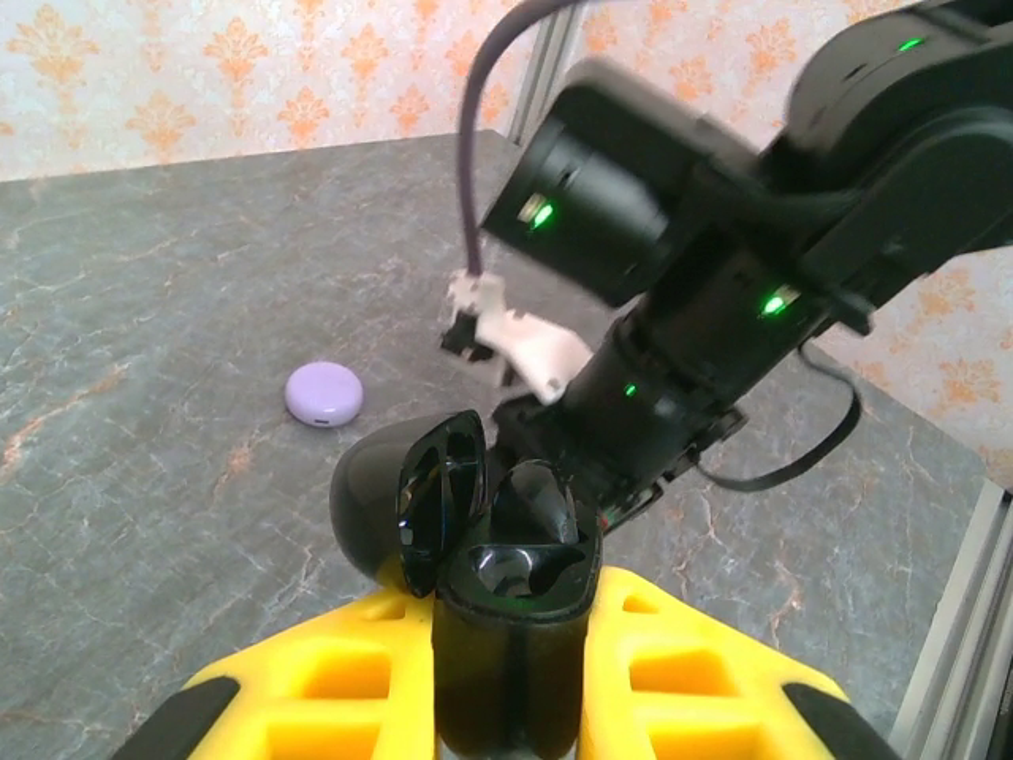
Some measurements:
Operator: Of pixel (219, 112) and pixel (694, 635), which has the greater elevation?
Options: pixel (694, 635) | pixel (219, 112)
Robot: pixel (694, 635)
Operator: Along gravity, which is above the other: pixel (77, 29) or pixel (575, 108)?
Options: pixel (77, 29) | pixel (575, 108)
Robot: pixel (575, 108)
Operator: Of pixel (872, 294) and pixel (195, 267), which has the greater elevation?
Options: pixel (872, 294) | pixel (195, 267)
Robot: pixel (872, 294)
